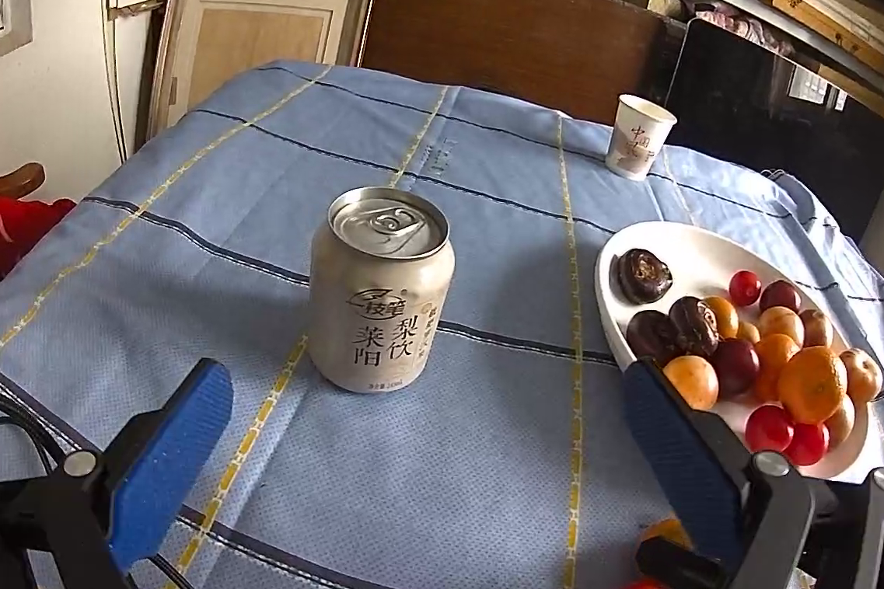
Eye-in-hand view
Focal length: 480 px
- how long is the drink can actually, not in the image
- approximately 100 mm
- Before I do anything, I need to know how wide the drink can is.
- approximately 59 mm
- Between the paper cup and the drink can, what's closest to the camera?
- the drink can
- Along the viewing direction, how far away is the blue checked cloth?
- approximately 170 mm
